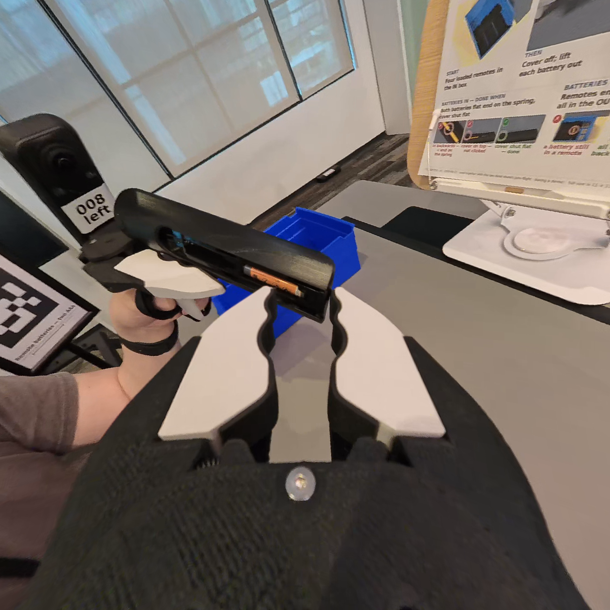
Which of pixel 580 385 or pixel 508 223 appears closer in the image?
pixel 580 385

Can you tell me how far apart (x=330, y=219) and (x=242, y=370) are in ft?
1.555

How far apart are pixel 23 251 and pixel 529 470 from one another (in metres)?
1.625

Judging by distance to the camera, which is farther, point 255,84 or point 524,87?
point 255,84

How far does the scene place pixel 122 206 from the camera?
184mm

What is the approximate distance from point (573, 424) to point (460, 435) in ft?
0.995

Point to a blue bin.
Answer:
(316, 237)

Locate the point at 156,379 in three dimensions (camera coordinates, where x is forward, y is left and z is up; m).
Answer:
(0.078, 0.045, -0.023)

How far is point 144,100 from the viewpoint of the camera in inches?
83.87

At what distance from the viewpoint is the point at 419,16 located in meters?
2.466

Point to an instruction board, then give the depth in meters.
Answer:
(528, 99), 0.263 meters

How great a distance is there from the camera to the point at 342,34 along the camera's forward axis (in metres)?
2.562

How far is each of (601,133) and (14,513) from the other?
68.9 centimetres

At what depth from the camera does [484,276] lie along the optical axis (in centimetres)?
40.0

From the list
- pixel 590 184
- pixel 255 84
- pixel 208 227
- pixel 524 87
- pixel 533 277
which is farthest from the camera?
pixel 255 84

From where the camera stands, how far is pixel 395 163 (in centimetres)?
257.0

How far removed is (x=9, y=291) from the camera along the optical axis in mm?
663

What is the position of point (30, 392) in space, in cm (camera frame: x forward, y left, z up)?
(32.7, 35.0, -11.2)

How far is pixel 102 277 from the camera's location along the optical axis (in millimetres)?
191
